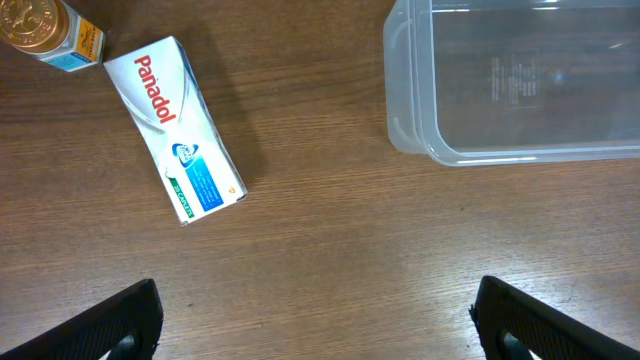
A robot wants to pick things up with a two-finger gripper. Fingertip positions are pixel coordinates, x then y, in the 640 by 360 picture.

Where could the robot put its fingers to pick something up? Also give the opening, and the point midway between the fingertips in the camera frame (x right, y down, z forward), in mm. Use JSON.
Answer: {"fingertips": [[145, 151], [228, 115]], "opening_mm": 67, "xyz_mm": [-101, -36, 243]}

